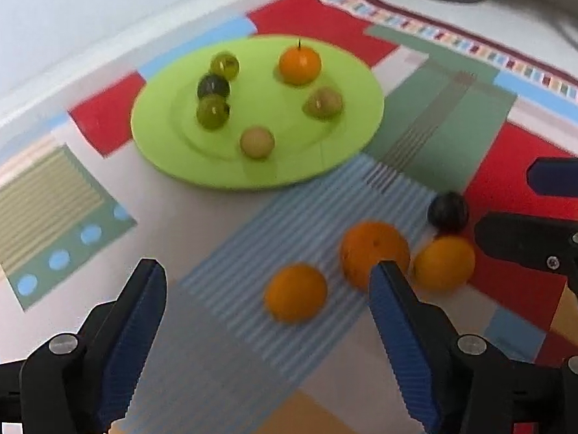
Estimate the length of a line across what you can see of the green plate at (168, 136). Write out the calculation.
Physical span ≈ 21.8 cm
Edges: (132, 134), (382, 92)
Span in pixels = √((382 - 132)² + (134 - 92)²) = 254 px
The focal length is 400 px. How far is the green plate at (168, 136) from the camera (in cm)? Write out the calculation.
Distance = focal length × physical span / span in pixels = 400 × 21.8 / 254 = 34.3 cm
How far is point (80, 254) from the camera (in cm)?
25.8
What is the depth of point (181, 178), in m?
0.279
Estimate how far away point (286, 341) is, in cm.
20.7
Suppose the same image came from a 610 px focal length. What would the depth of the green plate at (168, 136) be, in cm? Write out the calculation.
Distance = focal length × physical span / span in pixels = 610 × 21.8 / 254 = 52.4 cm
